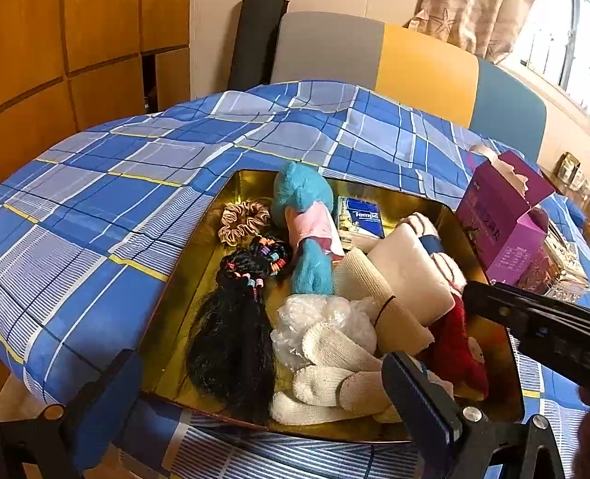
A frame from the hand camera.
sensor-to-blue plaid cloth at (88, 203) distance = 34 centimetres.
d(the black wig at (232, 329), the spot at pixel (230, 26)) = 142 centimetres.
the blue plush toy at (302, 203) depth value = 27 centimetres.
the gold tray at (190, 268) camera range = 23 centimetres.
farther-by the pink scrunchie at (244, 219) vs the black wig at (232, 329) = 13 centimetres.
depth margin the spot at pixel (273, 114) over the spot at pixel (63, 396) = 51 centimetres.
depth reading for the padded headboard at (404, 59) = 83 centimetres.
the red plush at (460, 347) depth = 19 centimetres.
